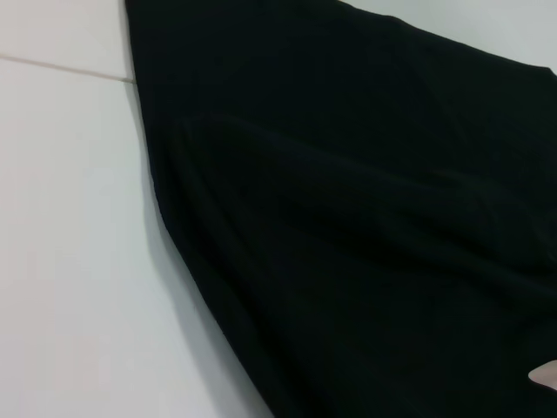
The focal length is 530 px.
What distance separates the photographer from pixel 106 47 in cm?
31.6

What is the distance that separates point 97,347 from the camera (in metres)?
0.198

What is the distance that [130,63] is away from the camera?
1.039 feet

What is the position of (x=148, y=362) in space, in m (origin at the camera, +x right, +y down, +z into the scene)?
(-0.047, 0.057, 0.203)

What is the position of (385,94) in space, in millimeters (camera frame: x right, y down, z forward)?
(91, -95, 429)

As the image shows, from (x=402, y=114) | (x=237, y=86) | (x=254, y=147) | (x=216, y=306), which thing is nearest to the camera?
(x=216, y=306)

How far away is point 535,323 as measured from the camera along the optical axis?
0.309 m

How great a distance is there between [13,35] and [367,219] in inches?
8.45

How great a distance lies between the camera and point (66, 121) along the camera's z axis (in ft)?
0.869

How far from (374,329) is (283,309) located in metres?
0.054

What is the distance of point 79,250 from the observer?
22.2 cm

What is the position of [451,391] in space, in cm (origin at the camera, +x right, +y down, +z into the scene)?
(8.6, 8.6, 25.7)

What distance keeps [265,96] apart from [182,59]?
58 millimetres

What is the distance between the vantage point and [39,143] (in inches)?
9.80

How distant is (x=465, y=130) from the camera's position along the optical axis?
44.9 centimetres

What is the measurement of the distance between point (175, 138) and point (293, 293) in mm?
103

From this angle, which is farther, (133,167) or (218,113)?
(218,113)

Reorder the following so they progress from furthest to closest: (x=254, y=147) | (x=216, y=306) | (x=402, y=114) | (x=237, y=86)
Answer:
1. (x=402, y=114)
2. (x=237, y=86)
3. (x=254, y=147)
4. (x=216, y=306)

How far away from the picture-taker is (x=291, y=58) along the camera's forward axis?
15.63 inches

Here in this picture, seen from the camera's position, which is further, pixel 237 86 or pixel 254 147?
pixel 237 86

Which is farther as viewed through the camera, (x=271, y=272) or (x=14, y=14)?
(x=14, y=14)

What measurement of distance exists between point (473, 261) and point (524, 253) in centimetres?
4.5

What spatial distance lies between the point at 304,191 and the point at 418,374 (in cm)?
10.5
